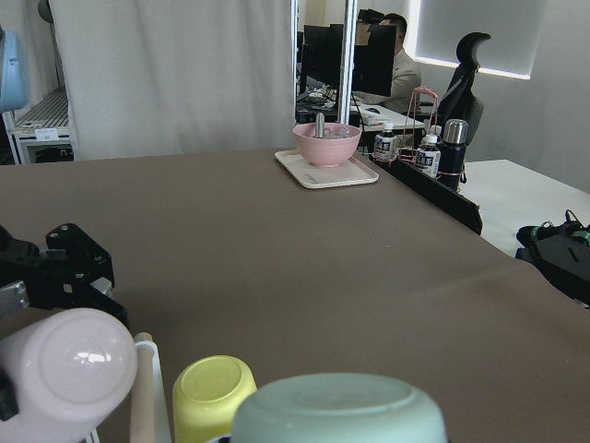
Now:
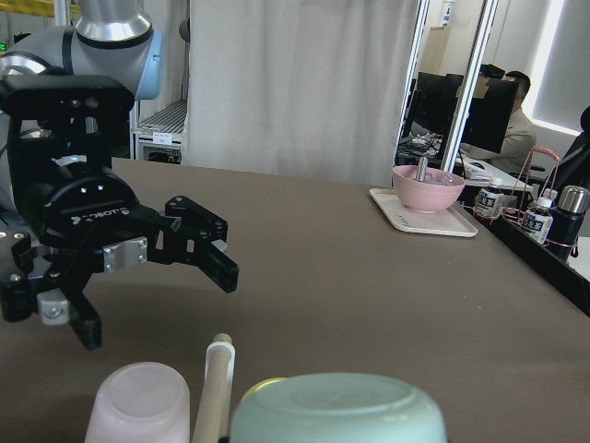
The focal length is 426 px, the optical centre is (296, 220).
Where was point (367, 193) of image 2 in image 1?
[273, 157]
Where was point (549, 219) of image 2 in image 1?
[438, 153]
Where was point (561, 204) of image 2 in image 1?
[446, 138]
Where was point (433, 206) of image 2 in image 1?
[336, 159]
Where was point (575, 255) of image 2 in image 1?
[464, 180]
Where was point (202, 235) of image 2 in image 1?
moved
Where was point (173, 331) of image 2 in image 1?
hidden
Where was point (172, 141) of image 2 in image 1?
[59, 136]
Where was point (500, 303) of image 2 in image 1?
[404, 238]
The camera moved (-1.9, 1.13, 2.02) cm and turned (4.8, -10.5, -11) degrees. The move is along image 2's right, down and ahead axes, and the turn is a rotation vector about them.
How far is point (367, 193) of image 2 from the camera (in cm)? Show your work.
In image 1: (273, 157)
Lens distortion: small
Corrected for the turn = (273, 157) rotated by (-4.8, 10.5, 11) degrees = (360, 197)
Disparity in x = 360 - 367 = -7 px, too small to triangulate
Estimated depth ~ 129.7 cm
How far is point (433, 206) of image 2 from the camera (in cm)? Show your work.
In image 1: (336, 159)
Lens distortion: small
Corrected for the turn = (336, 159) rotated by (-4.8, 10.5, 11) degrees = (424, 210)
Disparity in x = 424 - 433 = -9 px, too small to triangulate
Estimated depth ~ 113.6 cm
